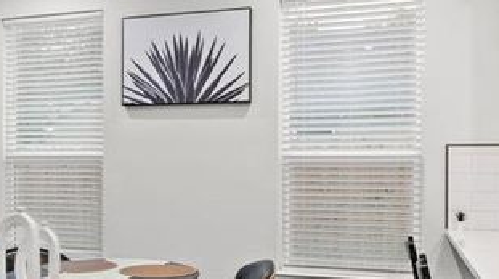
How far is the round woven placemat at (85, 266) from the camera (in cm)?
304.3
